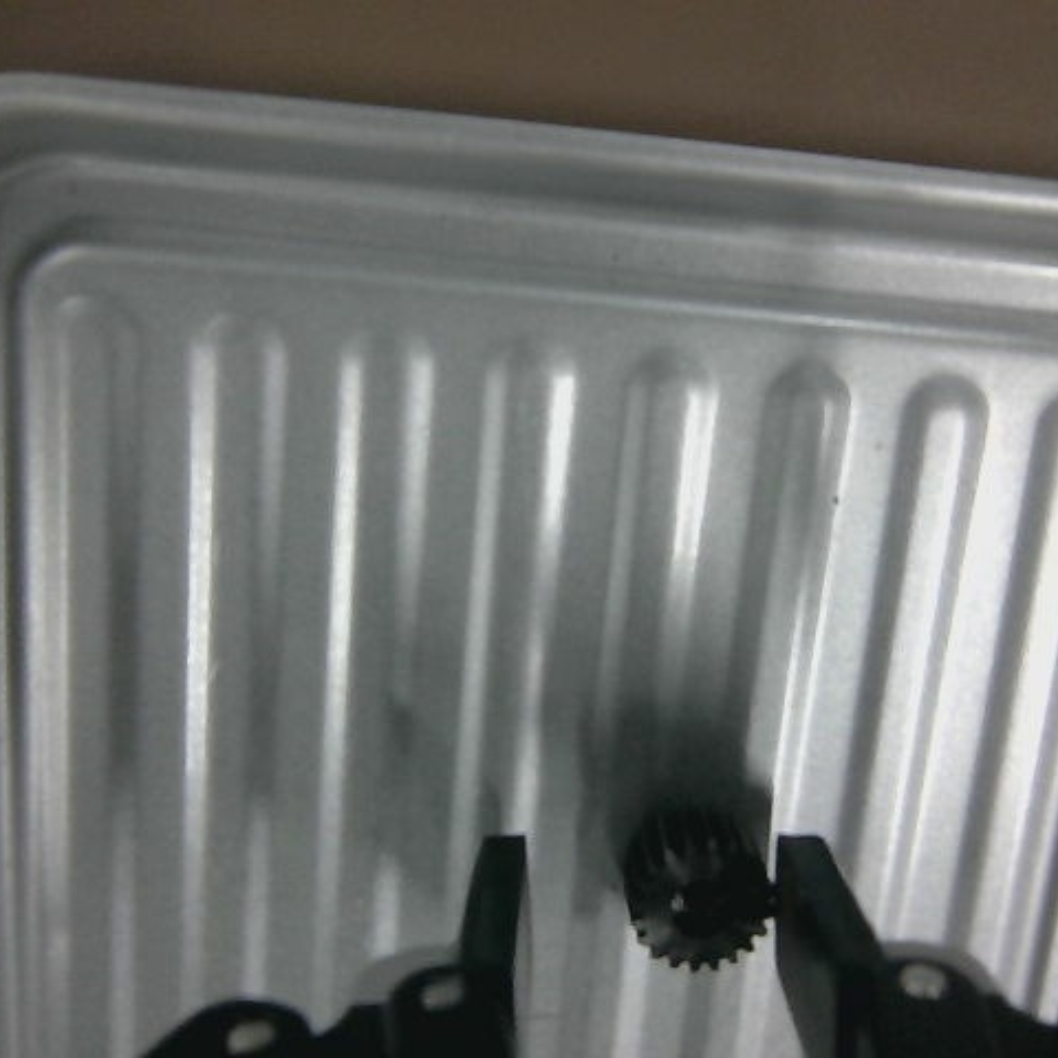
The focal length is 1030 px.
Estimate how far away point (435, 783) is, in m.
0.157
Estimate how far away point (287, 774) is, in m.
0.155
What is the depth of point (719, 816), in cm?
15.7
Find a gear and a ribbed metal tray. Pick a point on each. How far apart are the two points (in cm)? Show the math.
Gear: pixel (695, 876), depth ≈ 14.7 cm
Ribbed metal tray: pixel (378, 490), depth ≈ 14.8 cm
Difference across the image ≈ 7.2 cm
Depth difference = 14.8 − 14.7 = 0.1 cm
Straight-line distance = √(difference across the image² + depth difference²) = √(7.2² + 0.1²) = 7.2 cm
